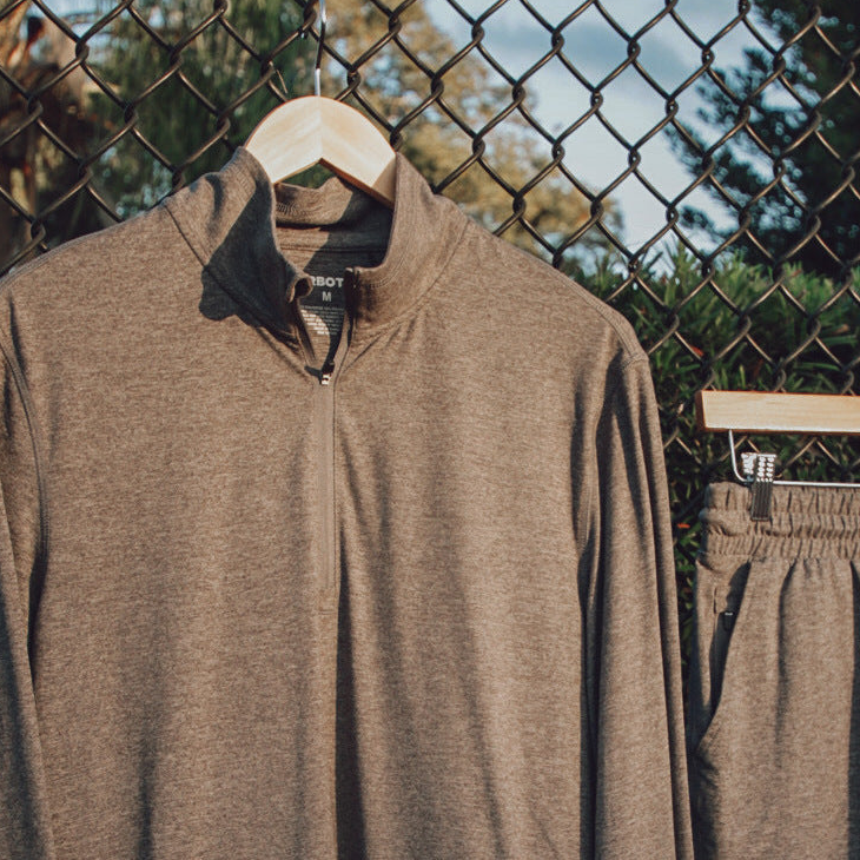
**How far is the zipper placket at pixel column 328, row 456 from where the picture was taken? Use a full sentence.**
Measured from the camera, the zipper placket at pixel column 328, row 456 is 992 mm away.

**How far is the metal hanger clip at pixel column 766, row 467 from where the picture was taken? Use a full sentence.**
Measured from the camera, the metal hanger clip at pixel column 766, row 467 is 1123 mm away.

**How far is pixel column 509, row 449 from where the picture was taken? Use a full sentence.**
Measured from the camera, pixel column 509, row 449 is 1029 mm away.

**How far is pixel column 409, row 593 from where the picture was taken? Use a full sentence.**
Measured from the camera, pixel column 409, row 593 is 996 mm away.

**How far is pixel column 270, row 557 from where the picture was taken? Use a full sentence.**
Measured from the camera, pixel column 270, row 557 is 974 mm away.

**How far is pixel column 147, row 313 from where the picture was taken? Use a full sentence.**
Measured from the camera, pixel column 147, row 313 is 982 mm away.

